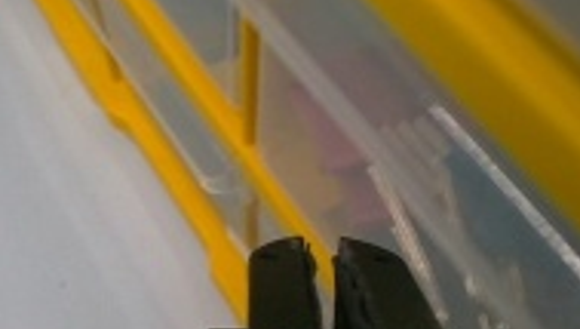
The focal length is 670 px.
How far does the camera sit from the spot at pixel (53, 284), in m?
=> 0.291m
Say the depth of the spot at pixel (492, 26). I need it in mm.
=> 86mm
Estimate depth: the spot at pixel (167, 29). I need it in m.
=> 0.211m
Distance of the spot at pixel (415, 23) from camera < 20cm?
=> Yes
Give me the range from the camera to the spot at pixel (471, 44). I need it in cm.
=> 8.6cm
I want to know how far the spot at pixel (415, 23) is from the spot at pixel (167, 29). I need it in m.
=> 0.132m
